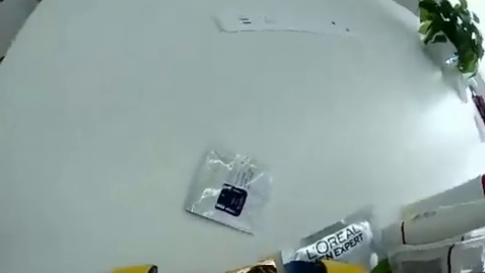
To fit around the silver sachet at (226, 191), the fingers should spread 2.5 in.
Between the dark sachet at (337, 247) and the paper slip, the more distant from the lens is the paper slip.
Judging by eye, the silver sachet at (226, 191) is 7.0 in from the camera.
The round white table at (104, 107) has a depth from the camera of 7.6 in.
